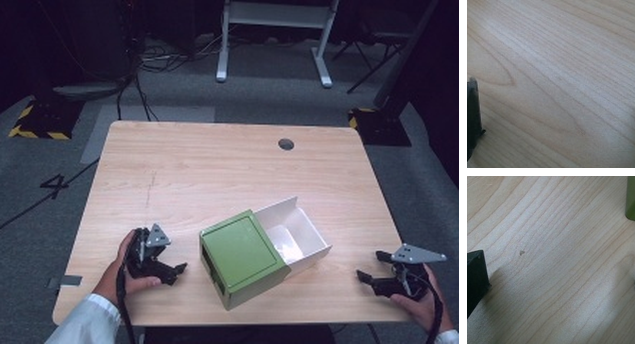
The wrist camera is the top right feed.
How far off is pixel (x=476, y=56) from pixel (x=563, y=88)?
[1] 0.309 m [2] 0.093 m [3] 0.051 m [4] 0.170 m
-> [3]
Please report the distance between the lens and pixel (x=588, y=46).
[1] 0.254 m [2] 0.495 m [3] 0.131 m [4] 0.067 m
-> [3]
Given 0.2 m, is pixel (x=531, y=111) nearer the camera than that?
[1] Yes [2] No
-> [1]
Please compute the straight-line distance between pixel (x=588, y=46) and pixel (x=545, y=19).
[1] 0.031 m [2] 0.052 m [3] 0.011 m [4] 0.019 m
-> [1]
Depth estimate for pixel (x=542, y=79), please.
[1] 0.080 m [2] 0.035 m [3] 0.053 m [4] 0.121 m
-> [4]
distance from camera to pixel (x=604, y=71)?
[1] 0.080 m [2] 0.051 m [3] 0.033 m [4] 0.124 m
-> [4]
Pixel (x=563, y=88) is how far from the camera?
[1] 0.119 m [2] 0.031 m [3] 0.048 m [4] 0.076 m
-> [1]
